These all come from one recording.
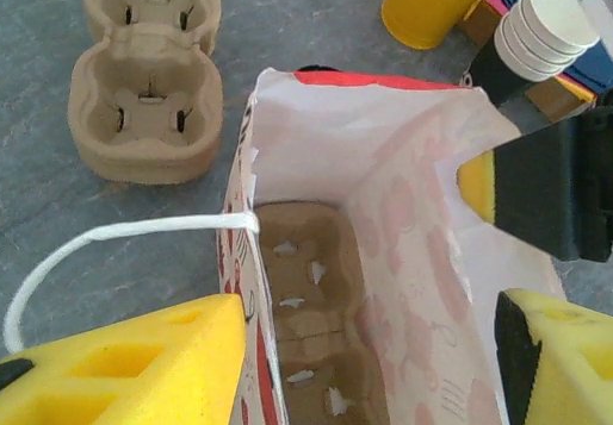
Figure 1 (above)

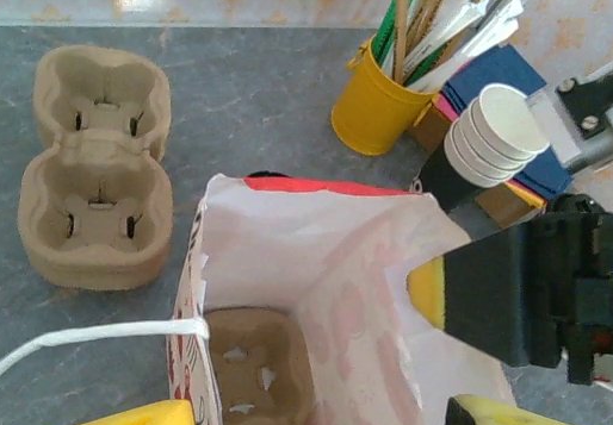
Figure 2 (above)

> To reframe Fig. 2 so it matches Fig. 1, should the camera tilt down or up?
Down
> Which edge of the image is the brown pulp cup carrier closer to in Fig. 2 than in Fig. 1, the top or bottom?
Bottom
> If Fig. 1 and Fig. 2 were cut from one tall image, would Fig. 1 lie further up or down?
Down
